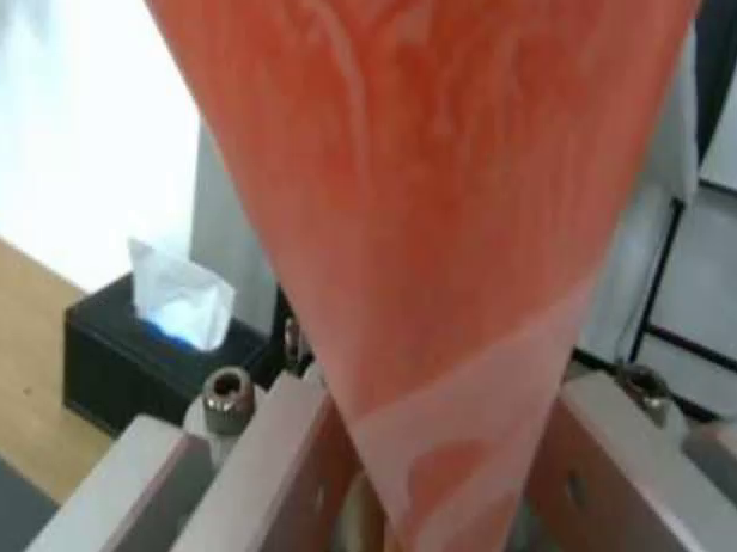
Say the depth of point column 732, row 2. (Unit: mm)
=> 1297 millimetres
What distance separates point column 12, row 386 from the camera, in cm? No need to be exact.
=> 65 centimetres
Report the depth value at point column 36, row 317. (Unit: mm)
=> 753 millimetres
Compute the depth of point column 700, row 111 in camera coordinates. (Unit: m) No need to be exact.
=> 1.29 metres
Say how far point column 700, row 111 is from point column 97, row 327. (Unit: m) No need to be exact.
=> 1.26 metres
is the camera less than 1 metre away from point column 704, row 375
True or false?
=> false
